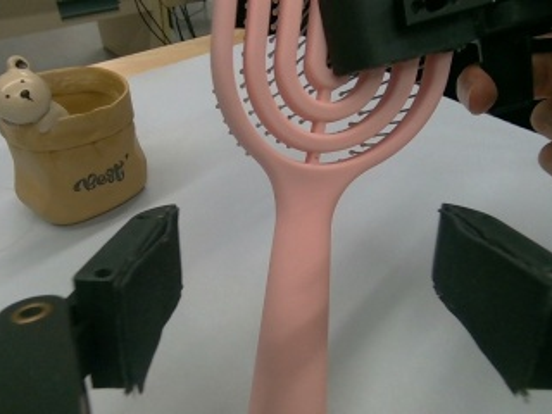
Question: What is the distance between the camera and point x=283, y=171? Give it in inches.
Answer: 4.7

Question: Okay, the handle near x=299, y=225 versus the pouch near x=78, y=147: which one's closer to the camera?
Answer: handle

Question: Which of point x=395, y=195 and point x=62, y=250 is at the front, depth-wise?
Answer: point x=62, y=250

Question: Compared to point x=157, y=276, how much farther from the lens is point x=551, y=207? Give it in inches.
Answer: 8.5

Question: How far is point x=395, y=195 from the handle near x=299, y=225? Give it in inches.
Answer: 7.8

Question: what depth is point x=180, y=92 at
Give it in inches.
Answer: 15.5

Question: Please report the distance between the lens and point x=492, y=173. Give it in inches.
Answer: 13.1

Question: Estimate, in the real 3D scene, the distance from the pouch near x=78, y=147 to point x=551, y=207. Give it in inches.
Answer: 13.7

